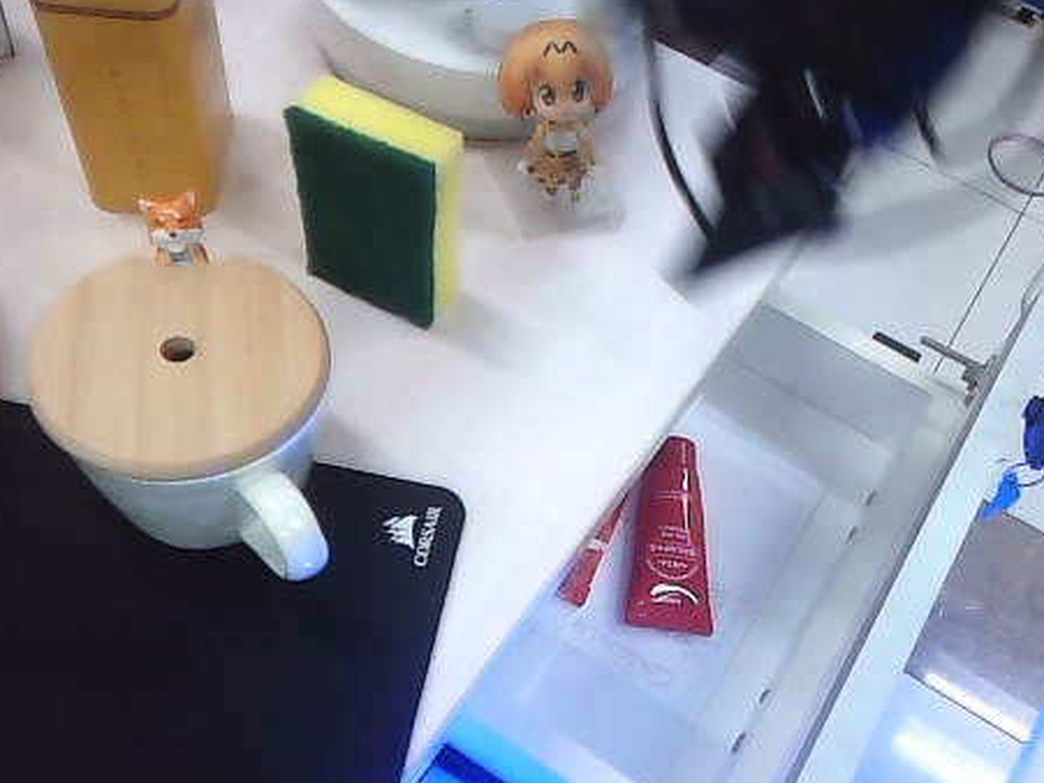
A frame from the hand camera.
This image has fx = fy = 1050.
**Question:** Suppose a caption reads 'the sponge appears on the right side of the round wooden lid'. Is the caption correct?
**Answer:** Yes.

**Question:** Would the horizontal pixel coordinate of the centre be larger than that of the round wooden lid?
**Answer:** Yes.

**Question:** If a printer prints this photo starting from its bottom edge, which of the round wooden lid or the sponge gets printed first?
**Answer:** The round wooden lid.

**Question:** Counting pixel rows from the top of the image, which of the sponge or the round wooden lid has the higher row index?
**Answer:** The round wooden lid.

